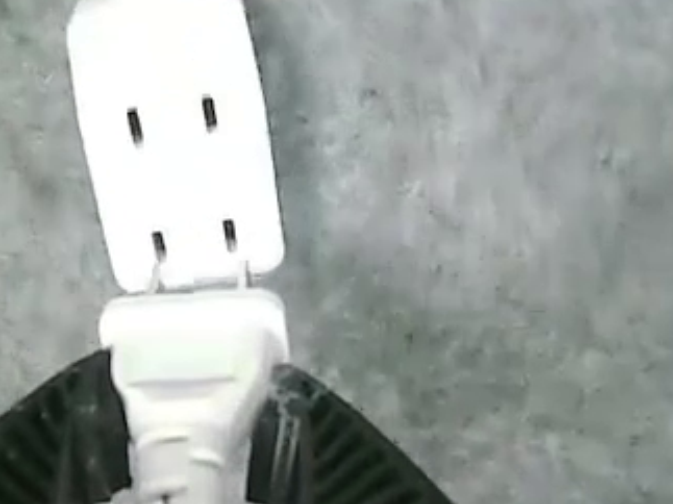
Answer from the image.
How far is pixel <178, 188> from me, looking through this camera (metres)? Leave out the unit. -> 0.153
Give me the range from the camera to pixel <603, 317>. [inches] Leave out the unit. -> 7.8
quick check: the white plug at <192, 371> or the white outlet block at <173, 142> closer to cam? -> white plug
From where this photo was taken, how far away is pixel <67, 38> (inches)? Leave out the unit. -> 6.3
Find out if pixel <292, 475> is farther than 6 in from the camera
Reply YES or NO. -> NO
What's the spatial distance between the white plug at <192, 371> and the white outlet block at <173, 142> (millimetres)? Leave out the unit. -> 46
